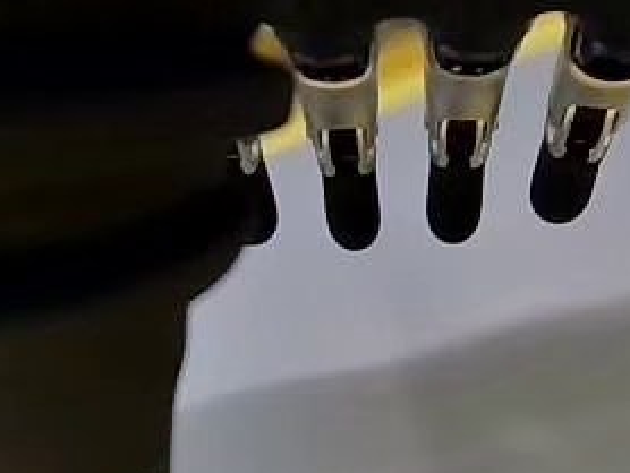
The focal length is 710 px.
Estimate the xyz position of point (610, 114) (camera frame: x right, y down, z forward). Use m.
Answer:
(0.059, -0.025, 0.143)

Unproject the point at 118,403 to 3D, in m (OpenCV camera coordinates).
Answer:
(-0.022, 0.019, 0.082)

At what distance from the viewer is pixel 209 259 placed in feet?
0.26

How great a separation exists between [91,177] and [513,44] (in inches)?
3.53

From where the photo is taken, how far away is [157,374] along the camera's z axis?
0.274ft

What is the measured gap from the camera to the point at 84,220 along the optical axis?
71 millimetres

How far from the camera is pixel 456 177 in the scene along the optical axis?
17.9cm

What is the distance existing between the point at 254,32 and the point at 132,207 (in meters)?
0.02

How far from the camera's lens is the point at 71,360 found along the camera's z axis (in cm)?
7.7

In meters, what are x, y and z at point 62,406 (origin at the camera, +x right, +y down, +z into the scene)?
(-0.026, 0.018, 0.079)

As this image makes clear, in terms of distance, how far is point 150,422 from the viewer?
8.7 cm

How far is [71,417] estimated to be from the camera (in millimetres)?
81

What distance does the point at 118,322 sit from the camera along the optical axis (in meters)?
0.08

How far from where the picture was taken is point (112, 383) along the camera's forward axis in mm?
81
